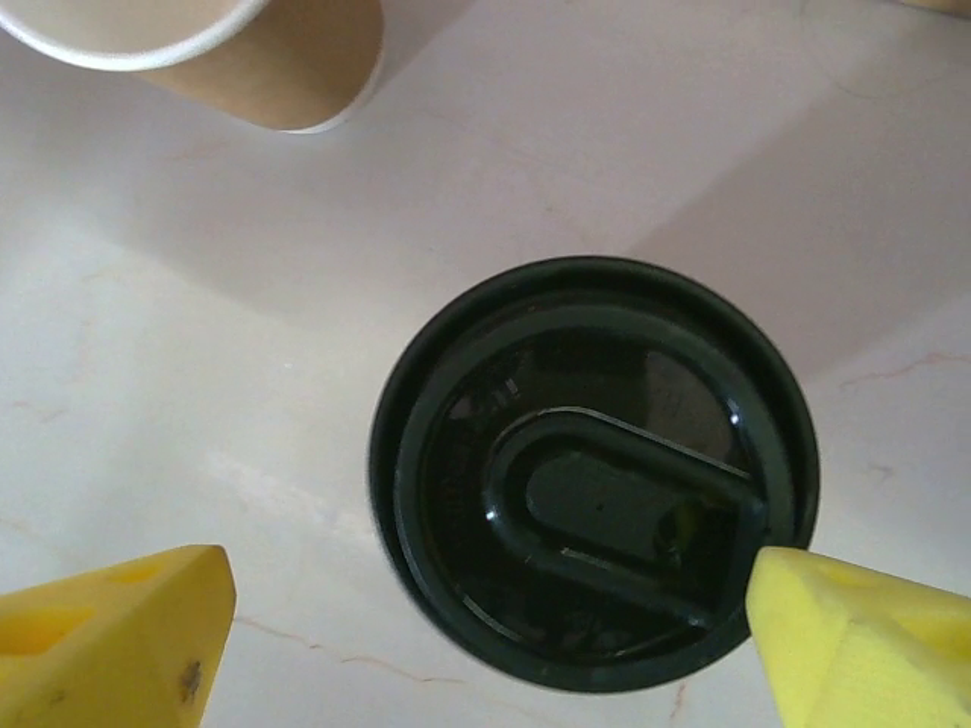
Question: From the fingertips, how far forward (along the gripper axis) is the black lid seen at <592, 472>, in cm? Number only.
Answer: 2.5

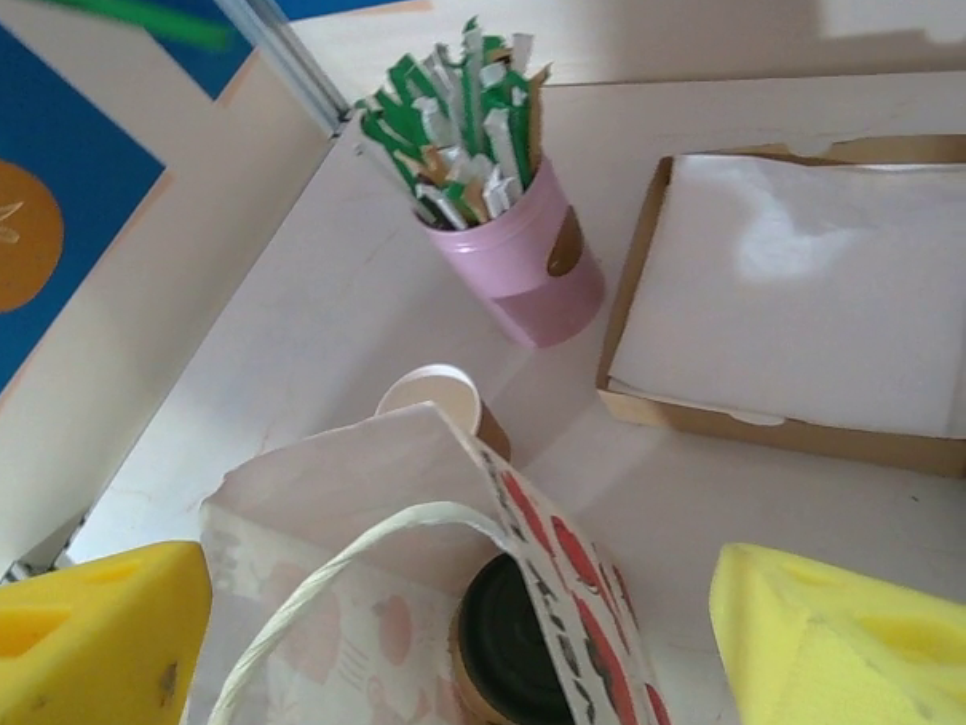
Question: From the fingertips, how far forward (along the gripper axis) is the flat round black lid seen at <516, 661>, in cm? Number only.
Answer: 13.5

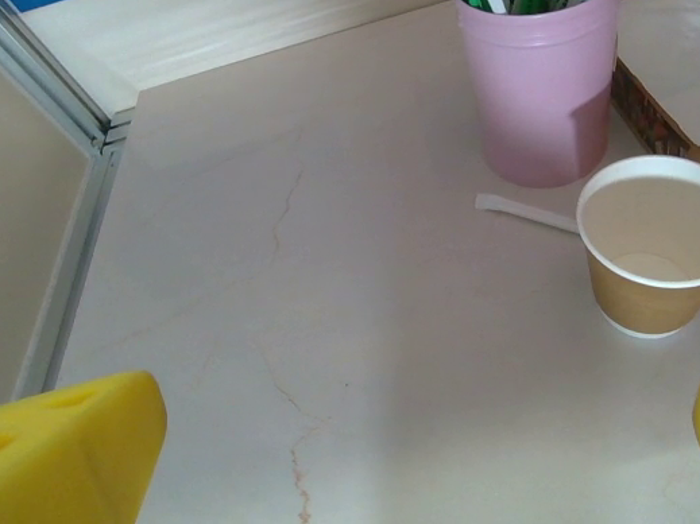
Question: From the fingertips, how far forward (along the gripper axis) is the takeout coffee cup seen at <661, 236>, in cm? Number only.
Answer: 23.7

